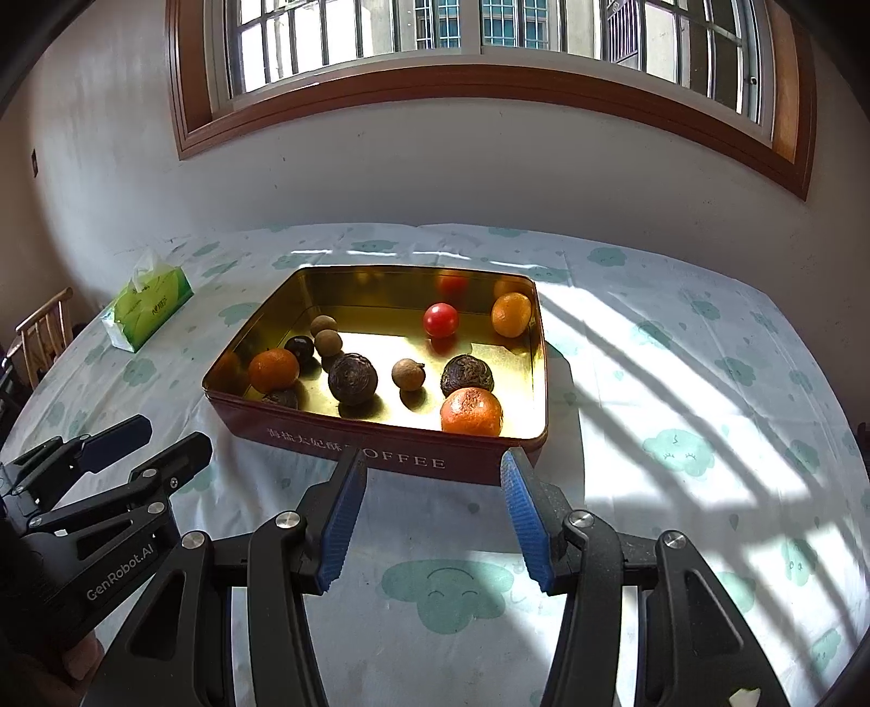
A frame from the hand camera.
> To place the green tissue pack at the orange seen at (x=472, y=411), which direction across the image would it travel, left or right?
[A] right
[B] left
[A] right
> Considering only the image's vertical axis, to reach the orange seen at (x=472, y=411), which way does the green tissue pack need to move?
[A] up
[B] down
[B] down
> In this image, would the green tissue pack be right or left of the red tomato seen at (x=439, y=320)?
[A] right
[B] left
[B] left
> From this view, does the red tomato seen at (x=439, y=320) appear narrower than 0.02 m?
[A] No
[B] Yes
[A] No
